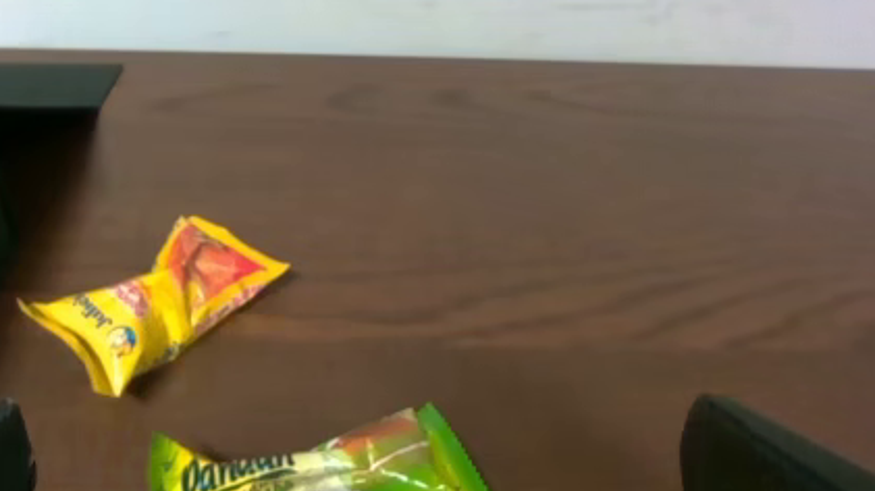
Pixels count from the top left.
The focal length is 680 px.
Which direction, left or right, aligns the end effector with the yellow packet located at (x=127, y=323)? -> left
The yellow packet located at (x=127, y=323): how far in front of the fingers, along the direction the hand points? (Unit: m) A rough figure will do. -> 0.17 metres
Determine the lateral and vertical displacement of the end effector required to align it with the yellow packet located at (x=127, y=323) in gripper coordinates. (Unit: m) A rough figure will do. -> left 0.09 metres and down 0.10 metres
